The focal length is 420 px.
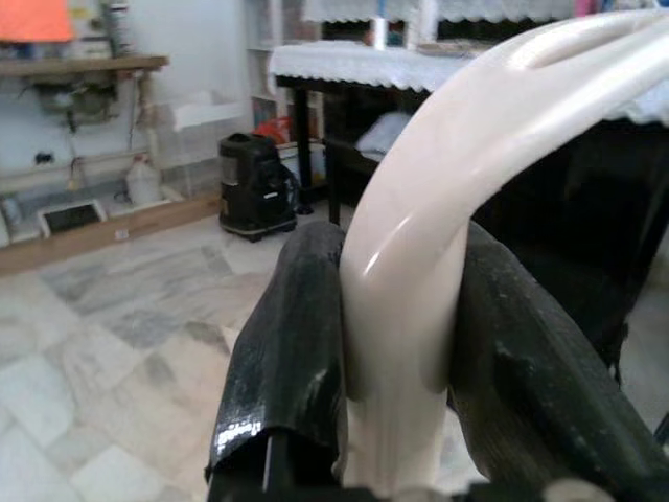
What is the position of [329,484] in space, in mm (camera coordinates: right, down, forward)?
(-1, 44, 76)

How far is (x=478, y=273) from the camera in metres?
0.067

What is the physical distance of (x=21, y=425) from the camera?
101.7 centimetres

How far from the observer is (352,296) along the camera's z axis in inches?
2.62

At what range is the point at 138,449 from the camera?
961mm

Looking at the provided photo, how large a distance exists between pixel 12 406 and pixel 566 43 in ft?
4.531

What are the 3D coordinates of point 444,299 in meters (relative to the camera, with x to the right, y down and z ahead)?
(0.017, 0.009, 0.065)

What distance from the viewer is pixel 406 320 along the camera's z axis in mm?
65

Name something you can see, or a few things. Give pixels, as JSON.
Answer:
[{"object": "dustpan handle", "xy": [439, 209]}]

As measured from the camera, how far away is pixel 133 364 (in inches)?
46.67

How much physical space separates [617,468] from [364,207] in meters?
0.060

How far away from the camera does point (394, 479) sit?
90 millimetres

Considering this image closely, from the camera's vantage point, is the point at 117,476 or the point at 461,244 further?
the point at 117,476

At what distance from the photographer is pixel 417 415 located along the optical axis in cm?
7.8

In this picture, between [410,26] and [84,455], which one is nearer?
[84,455]

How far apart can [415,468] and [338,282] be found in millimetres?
49

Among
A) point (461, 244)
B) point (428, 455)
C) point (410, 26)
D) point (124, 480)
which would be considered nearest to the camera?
point (461, 244)

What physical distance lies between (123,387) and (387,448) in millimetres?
1226
